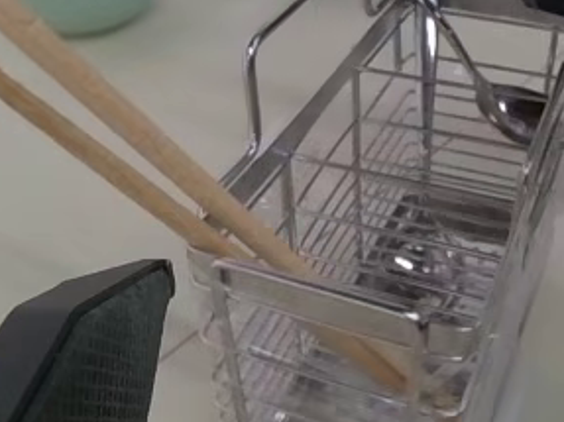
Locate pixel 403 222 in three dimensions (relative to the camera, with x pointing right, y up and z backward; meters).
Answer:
(0.063, -0.006, -0.394)

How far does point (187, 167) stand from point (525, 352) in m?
0.21

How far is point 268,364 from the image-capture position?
0.23 m

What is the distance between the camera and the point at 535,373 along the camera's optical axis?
0.34m

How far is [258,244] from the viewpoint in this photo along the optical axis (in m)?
0.22

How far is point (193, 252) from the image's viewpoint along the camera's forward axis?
8.49 inches

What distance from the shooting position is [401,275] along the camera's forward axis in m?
0.37

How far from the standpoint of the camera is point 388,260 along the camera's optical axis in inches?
14.79

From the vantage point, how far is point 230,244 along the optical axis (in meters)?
0.22

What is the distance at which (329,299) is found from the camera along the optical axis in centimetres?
19.7

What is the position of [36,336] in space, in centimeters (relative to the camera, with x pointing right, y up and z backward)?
(-2.3, -1.2, -7.4)

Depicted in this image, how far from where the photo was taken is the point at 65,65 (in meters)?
0.19

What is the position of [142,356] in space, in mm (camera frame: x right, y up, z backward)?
(-16, -17, -91)

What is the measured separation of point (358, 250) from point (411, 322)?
191mm
